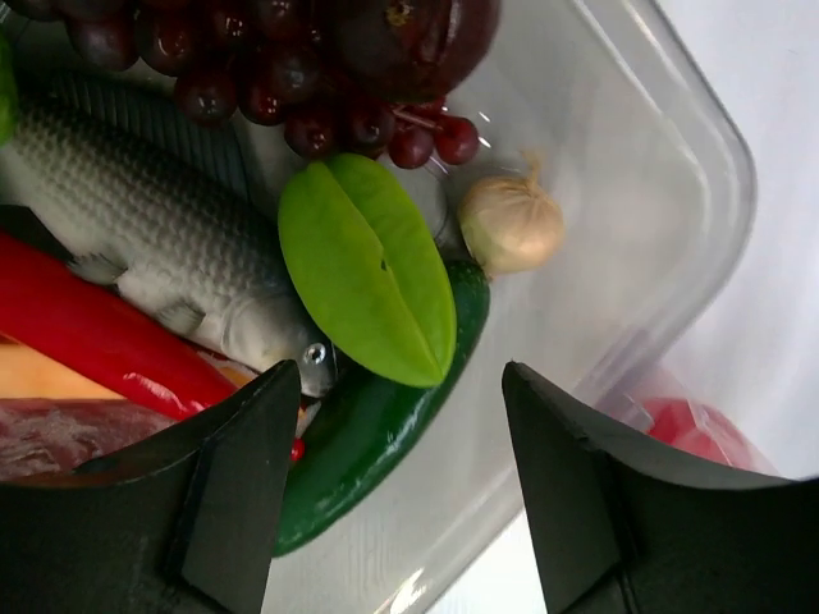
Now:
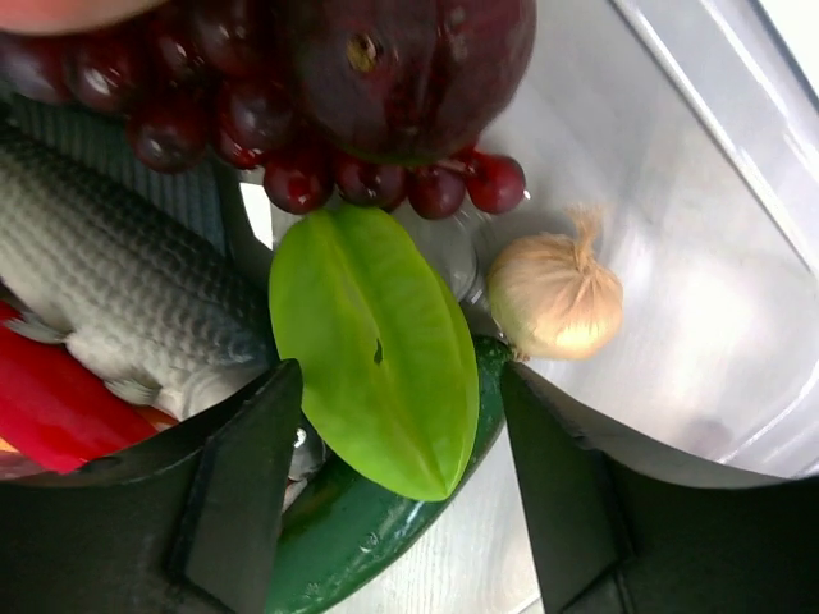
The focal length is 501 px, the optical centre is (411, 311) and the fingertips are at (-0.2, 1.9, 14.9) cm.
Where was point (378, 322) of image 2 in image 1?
[380, 240]
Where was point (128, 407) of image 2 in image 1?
[175, 336]
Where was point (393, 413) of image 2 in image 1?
[398, 309]
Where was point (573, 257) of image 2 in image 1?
[526, 186]
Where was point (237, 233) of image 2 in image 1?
[255, 182]
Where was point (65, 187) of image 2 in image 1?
[111, 146]
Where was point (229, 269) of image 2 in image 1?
[253, 211]
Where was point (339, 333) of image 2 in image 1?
[346, 255]
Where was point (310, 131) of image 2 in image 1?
[330, 87]
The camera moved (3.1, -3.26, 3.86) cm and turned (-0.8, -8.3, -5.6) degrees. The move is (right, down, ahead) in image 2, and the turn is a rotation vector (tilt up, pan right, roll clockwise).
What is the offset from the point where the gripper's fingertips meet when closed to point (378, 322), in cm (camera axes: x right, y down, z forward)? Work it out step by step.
Match in image 1: (380, 240)
Lens distortion: small
With the camera's turn undone = (380, 240) rotated by (0.8, 8.3, 5.6) degrees = (460, 234)
Parallax in y = 234 - 322 = -88 px
Pixels from centre = 234 - 311 = -77 px
Depth = (focal length * move down - pixels from centre * move ahead) / parallax = (501 * (-3.26) - (-77) * 3.86) / (-88) = (-1633.26 - (-297.22)) / (-88) = -1336.04 / (-88) = 15.2 cm
Right of the camera = (x - centre x) * depth / focal length = (378 - 411) * 15.2 / 501 = -1.0 cm
Down from the camera = (y - centre y) * depth / focal length = (322 - 311) * 15.2 / 501 = 0.3 cm
Offset = (right, down, depth) - fingertips = (-1.0, 0.3, 15.2) - (-0.2, 1.9, 14.9) = (-0.8, -1.6, 0.3) cm
Between the fingers? maybe
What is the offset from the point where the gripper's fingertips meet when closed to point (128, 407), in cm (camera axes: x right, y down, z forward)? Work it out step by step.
Match in image 1: (175, 336)
Lens distortion: small
With the camera's turn undone = (175, 336) rotated by (0.8, 8.3, 5.6) degrees = (258, 309)
Parallax in x = 258 - 128 = 130 px
Pixels from centre = 258 - 411 = -153 px
Depth = (focal length * move right - pixels from centre * move ahead) / parallax = (501 * 3.1 - (-153) * 3.86) / 130 = (1553.1 - (-590.58)) / 130 = 2143.68 / 130 = 16.5 cm
Right of the camera = (x - centre x) * depth / focal length = (128 - 411) * 16.5 / 501 = -9.3 cm
Down from the camera = (y - centre y) * depth / focal length = (407 - 311) * 16.5 / 501 = 3.2 cm
Offset = (right, down, depth) - fingertips = (-9.3, 3.2, 16.5) - (-0.2, 1.9, 14.9) = (-9.1, 1.3, 1.6) cm
Between the fingers? no
